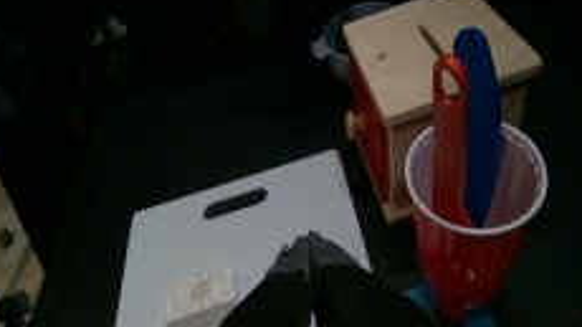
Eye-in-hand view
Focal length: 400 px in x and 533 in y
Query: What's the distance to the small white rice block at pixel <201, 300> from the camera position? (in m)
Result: It's 0.402 m away.
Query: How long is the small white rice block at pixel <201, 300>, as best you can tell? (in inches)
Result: My estimate is 3.0 in.
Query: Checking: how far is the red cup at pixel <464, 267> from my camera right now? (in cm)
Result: The depth is 30.0 cm.
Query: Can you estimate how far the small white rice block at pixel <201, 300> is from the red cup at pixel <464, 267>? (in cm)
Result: Approximately 24.7 cm.
